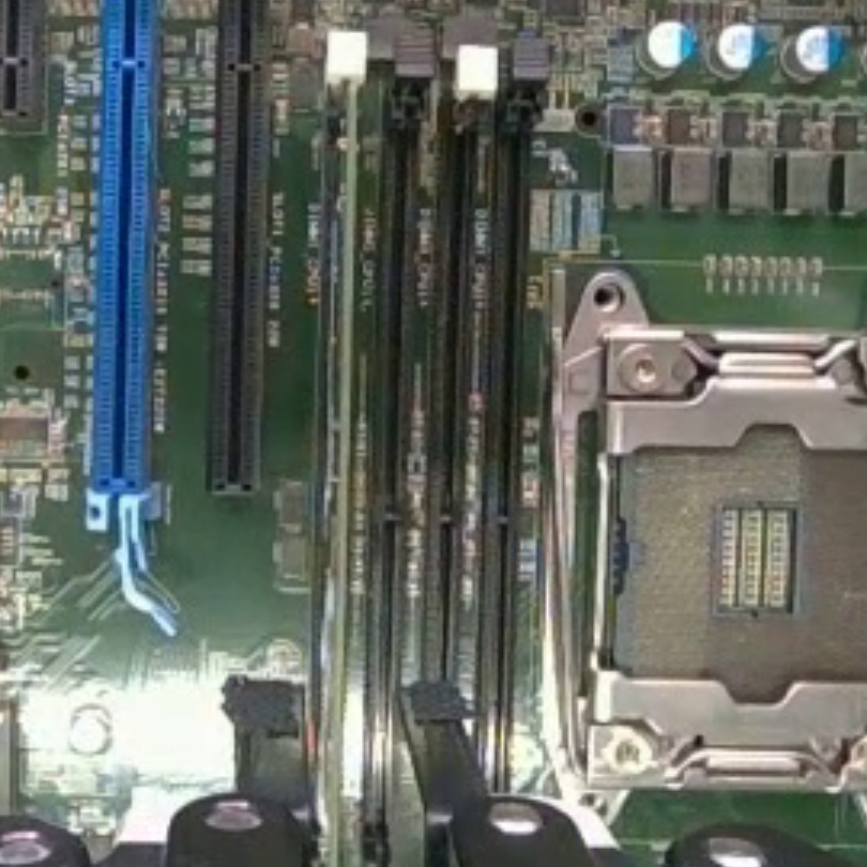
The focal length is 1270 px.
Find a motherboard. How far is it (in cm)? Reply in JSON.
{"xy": [358, 223], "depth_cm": 23.1}
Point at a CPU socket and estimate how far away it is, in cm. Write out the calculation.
Location: (759, 624)
Opposite edges: (763, 785), (774, 332)
Apparent size = √((774 − 763)² + (785 − 332)²) = 453 px
True size ≈ 8.2 cm
Distance from the camera = focal length × true size / apparent size = 1270 × 8.2 / 453 = 23.0 cm
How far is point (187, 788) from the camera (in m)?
0.234
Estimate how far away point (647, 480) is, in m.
0.229
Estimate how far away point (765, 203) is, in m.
0.225
